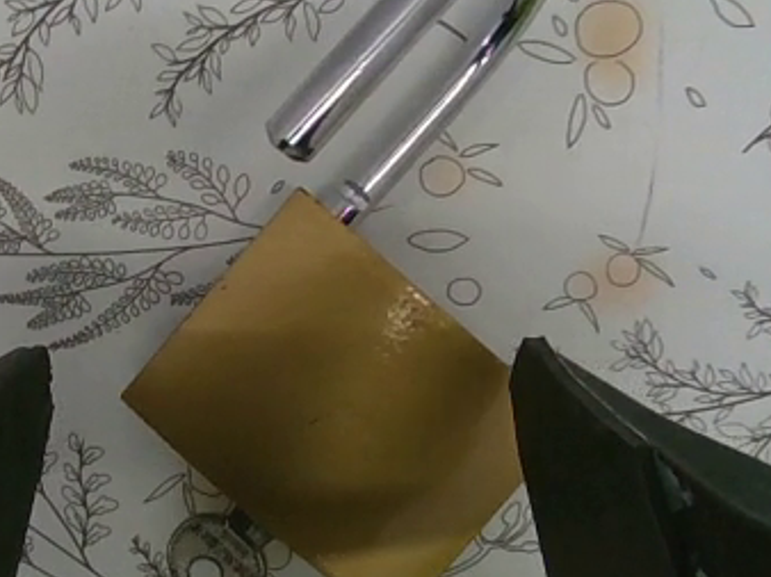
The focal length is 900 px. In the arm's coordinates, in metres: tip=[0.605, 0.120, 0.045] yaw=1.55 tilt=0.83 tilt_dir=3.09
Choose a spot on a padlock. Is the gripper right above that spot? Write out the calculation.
Padlock: pixel (318, 386)
Going straight down, the gripper lands at: (281, 360)
Offset right in the image ~ 0.006 m
Offset up in the image ~ -0.004 m
Image right, in the arm's axes = (cos(yaw), sin(yaw)) = (cos(1.55), sin(1.55)) = (0.021, 1.000)
Image up, in the arm's axes = (-sin(yaw), cos(yaw)) = (-1.000, 0.021)
Move = offset right * image right + offset up * image up = 0.006 * (0.021, 1.000) + (-0.004) * (-1.000, 0.021) = (0.004, 0.006) m
New position = tip + move = (0.605, 0.120) + (0.004, 0.006) = (0.609, 0.126) m
Distance to move = sqrt(0.004**2 + 0.006**2) = 0.007 m
Lined up (within 0.02 m)? 0.007 < 0.02, so yes
